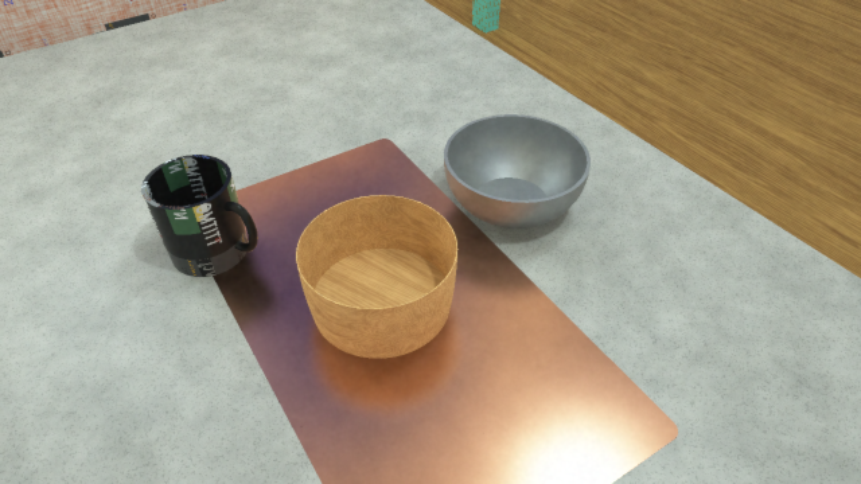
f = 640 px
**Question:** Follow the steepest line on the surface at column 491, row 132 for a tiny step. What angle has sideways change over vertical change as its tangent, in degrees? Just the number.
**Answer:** 10

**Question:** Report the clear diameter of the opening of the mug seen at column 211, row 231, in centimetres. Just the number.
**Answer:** 8.1

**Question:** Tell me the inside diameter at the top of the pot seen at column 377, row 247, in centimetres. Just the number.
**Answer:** 15.4

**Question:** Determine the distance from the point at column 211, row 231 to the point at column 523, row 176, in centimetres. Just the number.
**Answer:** 38.6

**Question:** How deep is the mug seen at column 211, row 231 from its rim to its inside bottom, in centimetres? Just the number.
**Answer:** 9.4

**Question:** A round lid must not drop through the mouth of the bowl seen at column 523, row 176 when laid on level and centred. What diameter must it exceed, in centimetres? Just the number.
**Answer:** 16.0

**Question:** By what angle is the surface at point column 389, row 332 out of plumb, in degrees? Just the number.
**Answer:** 3

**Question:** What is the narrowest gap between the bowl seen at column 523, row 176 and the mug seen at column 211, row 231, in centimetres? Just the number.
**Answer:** 21.9

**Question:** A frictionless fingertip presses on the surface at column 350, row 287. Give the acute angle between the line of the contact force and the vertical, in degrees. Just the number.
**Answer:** 0

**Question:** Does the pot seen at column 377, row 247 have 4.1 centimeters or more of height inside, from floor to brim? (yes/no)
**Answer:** yes

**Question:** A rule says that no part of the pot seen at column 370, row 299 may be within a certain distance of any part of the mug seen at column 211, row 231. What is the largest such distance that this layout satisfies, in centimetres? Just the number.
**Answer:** 6.4

